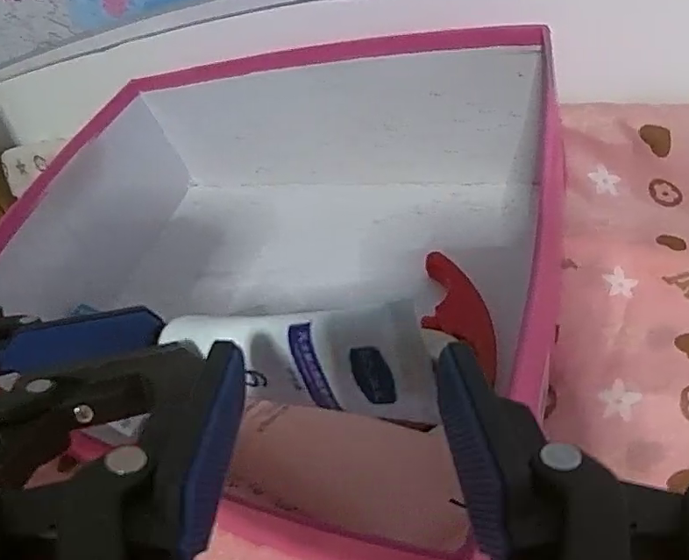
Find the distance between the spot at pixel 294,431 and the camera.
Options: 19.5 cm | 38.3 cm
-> 19.5 cm
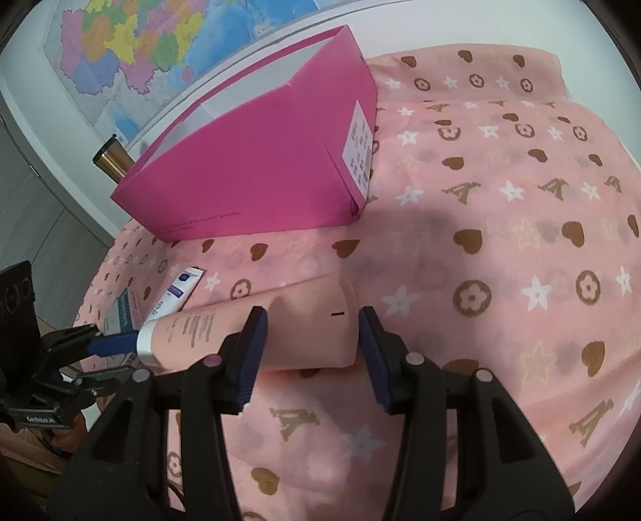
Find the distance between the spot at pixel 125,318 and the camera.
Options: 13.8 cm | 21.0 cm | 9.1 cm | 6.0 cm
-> 21.0 cm
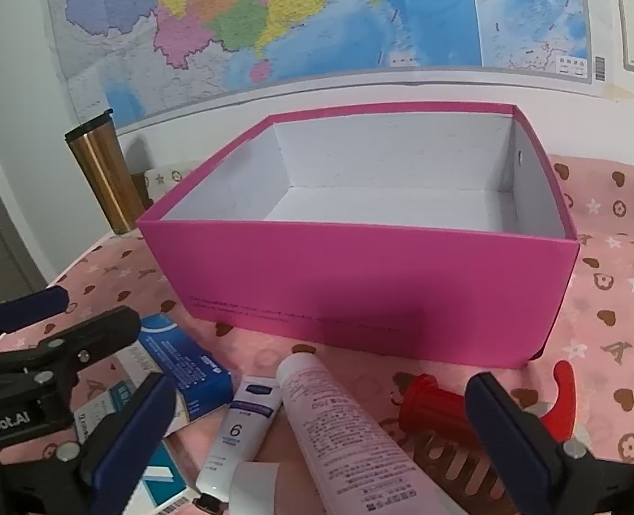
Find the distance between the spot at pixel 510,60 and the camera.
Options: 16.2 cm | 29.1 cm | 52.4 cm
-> 29.1 cm
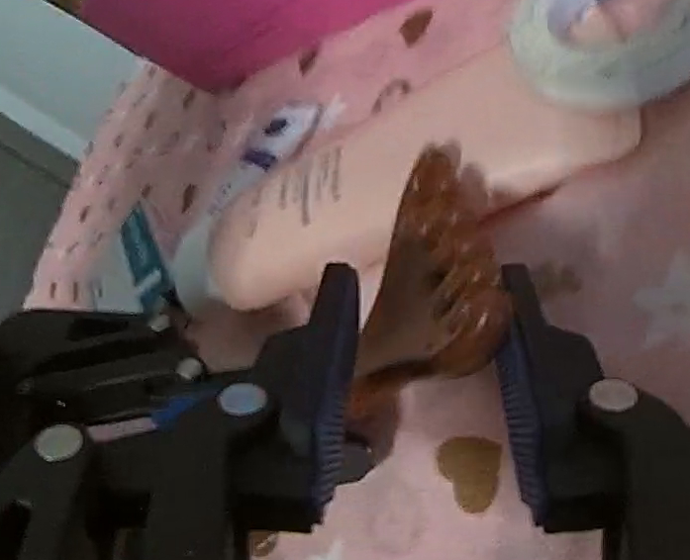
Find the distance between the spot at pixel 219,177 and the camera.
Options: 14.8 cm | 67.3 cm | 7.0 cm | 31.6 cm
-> 31.6 cm
